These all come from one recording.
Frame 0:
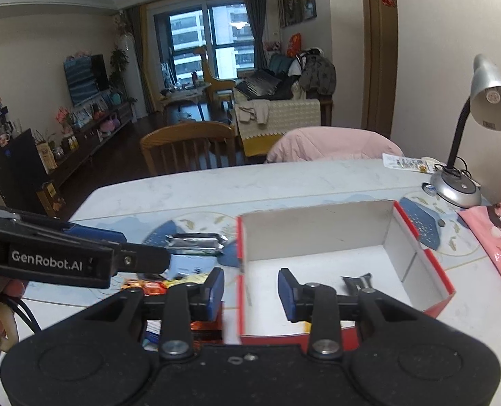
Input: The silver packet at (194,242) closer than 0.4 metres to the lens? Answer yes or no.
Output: No
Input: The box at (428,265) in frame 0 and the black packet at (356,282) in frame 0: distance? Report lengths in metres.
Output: 0.12 metres
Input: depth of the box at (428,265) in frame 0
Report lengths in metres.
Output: 0.30 metres
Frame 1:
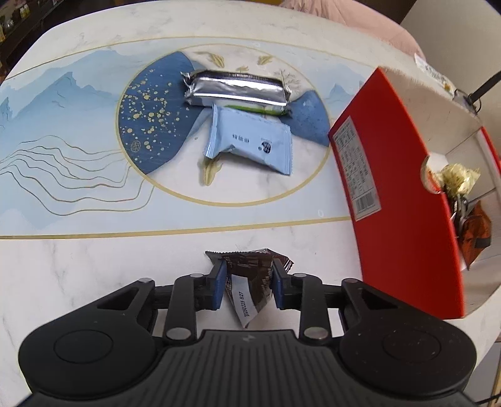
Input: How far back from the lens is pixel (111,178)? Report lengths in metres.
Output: 0.19 metres
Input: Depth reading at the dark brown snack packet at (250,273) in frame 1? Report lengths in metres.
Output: 0.14 metres
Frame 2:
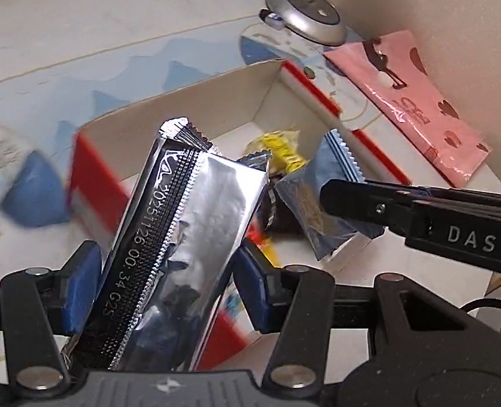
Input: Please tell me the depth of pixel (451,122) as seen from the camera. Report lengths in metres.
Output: 0.80 metres
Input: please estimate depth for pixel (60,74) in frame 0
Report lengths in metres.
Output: 2.42 metres
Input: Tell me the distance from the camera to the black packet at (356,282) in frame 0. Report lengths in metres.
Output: 0.36 metres
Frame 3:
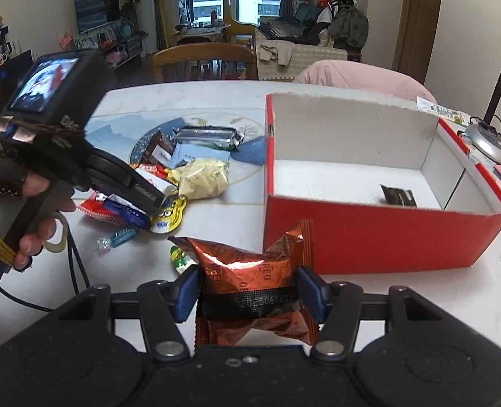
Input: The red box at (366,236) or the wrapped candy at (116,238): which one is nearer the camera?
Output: The red box
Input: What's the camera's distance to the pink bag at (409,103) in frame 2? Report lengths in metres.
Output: 0.77 metres
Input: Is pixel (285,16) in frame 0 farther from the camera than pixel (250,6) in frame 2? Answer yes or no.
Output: Yes
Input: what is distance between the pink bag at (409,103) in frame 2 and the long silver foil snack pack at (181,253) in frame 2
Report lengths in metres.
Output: 0.73 metres
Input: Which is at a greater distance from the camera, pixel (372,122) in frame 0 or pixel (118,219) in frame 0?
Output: Pixel (372,122) in frame 0
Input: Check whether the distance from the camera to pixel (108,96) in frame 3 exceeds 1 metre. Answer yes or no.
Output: No
